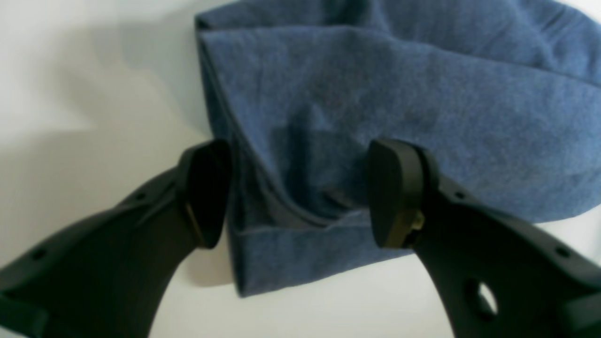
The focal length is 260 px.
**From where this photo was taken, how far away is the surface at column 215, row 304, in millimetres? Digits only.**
141

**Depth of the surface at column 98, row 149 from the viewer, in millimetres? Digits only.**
106

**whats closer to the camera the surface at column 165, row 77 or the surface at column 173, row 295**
surface at column 165, row 77

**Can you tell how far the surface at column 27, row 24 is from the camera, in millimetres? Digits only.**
91

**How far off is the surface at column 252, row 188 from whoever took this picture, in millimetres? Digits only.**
112

